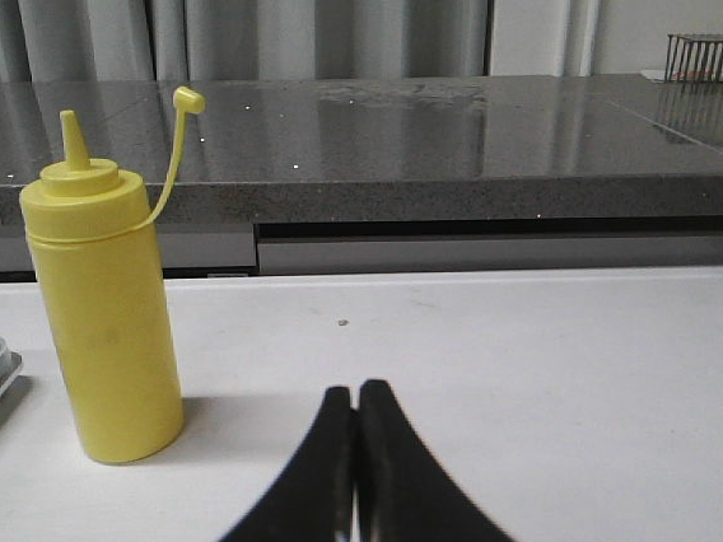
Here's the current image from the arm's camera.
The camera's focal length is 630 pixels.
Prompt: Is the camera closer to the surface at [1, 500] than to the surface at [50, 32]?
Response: Yes

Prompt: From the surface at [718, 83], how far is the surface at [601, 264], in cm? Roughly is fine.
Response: Approx. 59cm

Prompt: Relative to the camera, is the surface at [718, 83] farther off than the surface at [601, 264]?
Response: Yes

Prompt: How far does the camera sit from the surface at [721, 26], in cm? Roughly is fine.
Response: Approx. 111cm

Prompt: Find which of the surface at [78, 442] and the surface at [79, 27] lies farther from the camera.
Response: The surface at [79, 27]

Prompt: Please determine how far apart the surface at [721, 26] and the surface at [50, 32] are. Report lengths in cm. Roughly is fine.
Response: Approx. 117cm

